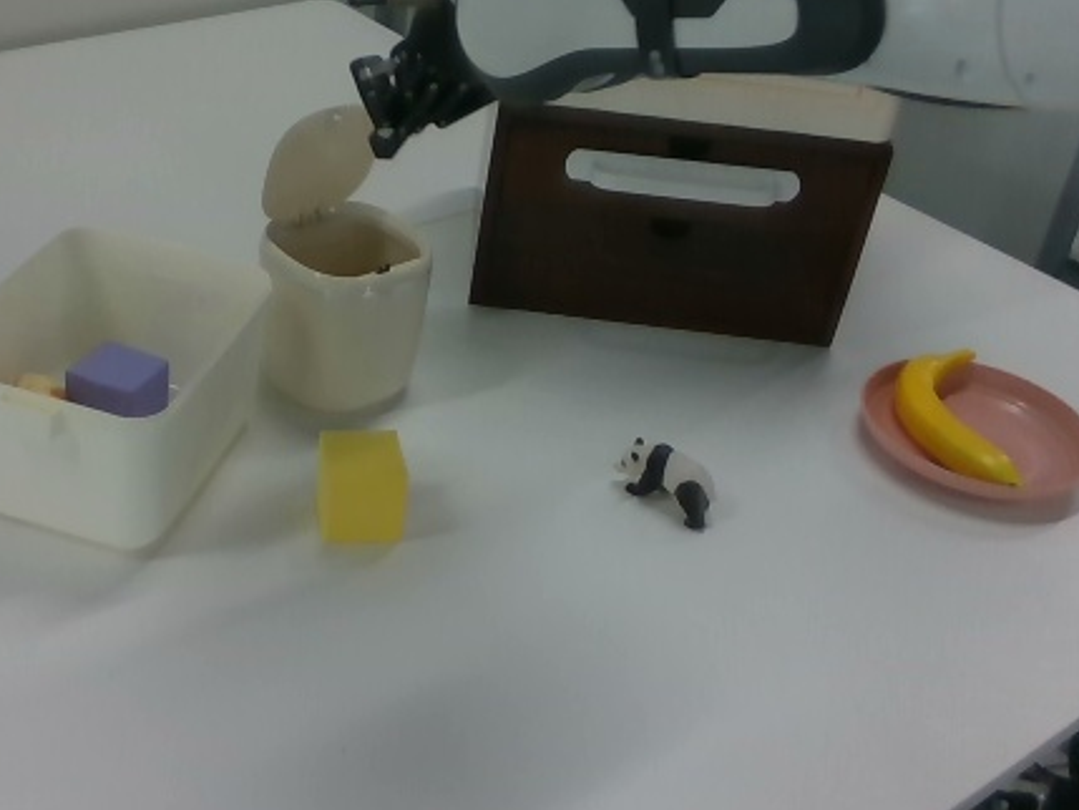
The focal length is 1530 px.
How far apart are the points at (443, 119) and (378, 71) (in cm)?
8.7
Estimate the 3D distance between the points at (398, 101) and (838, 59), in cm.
44.5
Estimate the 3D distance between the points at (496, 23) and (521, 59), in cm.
2.3
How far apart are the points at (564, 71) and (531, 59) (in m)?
0.019
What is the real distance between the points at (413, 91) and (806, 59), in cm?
39.6
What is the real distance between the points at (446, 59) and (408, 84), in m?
0.051
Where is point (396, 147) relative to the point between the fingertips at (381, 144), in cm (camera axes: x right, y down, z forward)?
1.1, 0.4, -1.4
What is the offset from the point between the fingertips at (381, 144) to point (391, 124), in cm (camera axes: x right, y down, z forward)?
0.7, -0.9, -3.8
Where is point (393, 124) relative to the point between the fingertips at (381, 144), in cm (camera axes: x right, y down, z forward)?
0.9, -0.8, -4.5
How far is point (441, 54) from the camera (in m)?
1.023
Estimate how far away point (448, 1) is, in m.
1.003
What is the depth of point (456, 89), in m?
1.077
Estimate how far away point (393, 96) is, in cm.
111.4
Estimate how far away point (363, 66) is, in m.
1.057
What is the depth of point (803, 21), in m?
0.718
